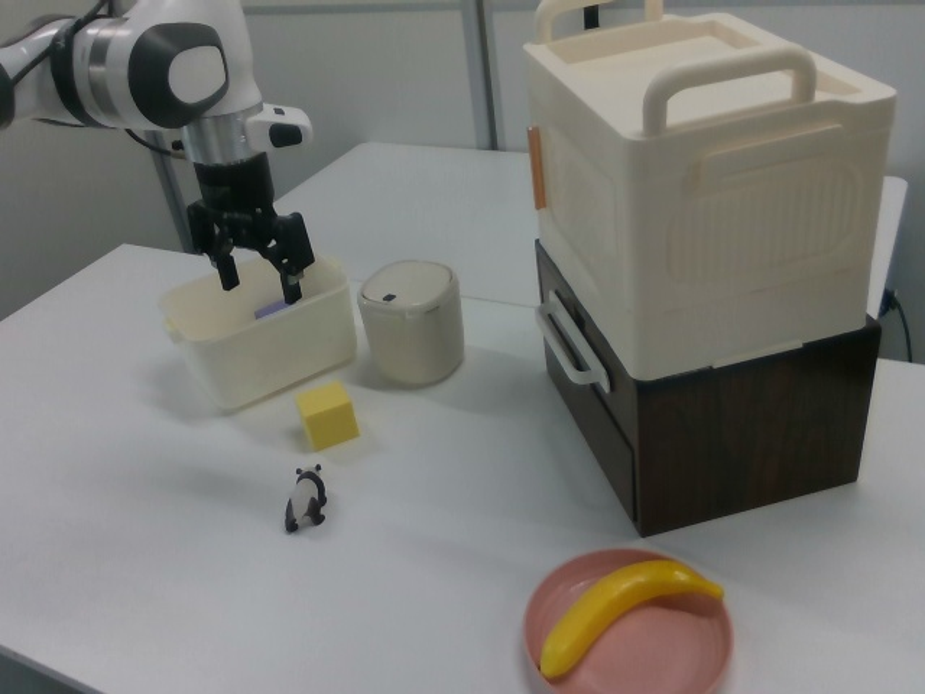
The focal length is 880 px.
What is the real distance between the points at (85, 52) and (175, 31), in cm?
7.8
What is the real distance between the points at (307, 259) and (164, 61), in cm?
26.0
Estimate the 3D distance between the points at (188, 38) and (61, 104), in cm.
13.3
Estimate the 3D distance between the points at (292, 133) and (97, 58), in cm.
19.9
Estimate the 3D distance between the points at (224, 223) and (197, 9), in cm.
22.9
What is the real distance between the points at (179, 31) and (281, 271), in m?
0.268
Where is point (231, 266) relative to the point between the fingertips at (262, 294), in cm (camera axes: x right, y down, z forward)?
-3.8, -3.2, 1.2
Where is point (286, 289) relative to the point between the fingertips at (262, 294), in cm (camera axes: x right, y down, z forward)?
3.6, -0.2, -4.0
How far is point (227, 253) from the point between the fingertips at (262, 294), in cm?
6.1
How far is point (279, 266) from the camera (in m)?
0.941
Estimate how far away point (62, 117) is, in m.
0.803
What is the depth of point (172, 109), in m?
0.767
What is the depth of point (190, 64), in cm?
76.8
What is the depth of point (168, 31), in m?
0.757
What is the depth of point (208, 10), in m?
0.801
